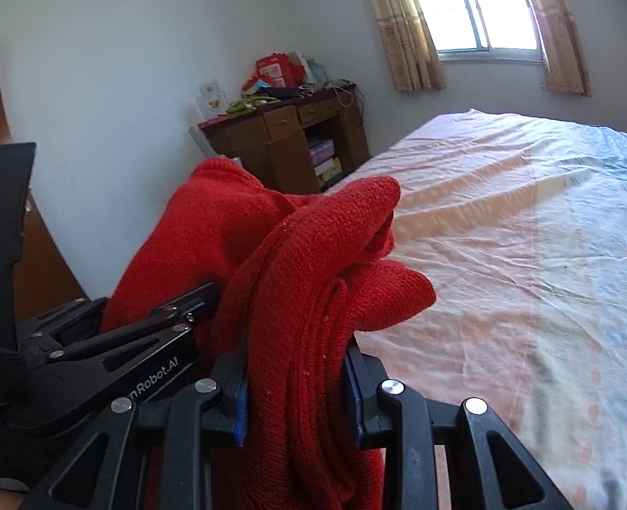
As for point (198, 438) and point (190, 138), the farther away is point (190, 138).
The estimated depth of point (214, 74) from the camera is 1.64m.
From the lens, point (394, 132) is about 2.09m away.
From the viewpoint, point (515, 246) is farther than point (340, 212) by approximately 0.15m.
The camera depth at point (131, 137) is 1.32m.
